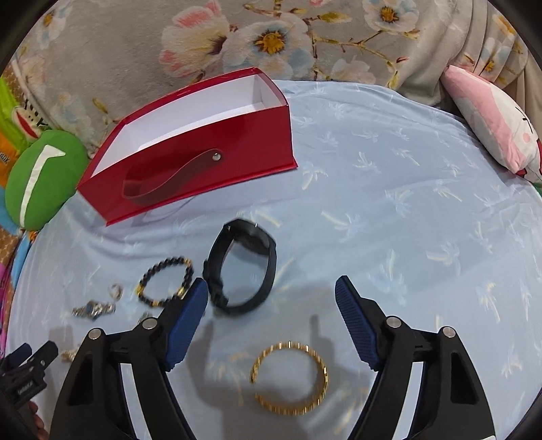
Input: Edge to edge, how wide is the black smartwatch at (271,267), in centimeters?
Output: 6.2 cm
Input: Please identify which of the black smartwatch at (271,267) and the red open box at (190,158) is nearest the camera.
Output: the black smartwatch
